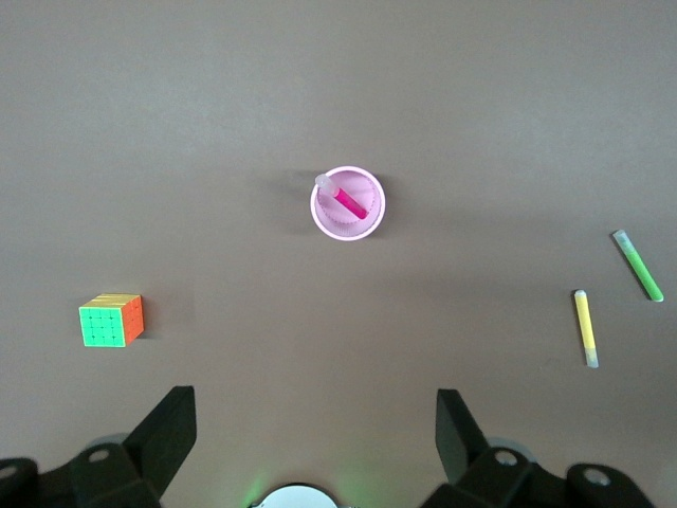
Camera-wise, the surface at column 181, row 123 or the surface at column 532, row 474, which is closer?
the surface at column 532, row 474
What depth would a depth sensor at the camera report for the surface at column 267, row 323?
63.5 centimeters
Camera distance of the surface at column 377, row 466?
69.7 centimeters
